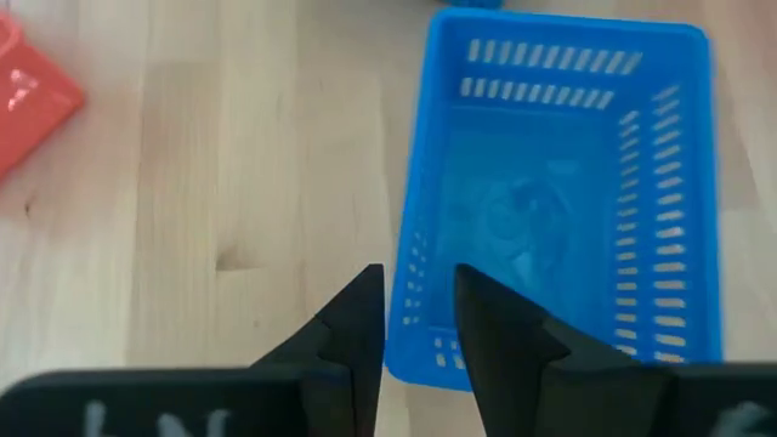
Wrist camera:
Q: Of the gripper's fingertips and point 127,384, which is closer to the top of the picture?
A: the gripper's fingertips
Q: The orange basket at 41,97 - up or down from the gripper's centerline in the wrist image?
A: up
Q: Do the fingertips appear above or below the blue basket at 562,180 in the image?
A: below
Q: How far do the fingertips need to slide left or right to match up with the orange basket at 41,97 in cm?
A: 19.6cm left
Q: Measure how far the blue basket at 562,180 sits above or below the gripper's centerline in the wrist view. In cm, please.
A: 0.4cm up
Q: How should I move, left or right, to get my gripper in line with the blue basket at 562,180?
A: right
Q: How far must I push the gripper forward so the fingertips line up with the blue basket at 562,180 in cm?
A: approximately 9.9cm
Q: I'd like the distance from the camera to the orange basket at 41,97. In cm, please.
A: approximately 20.6cm
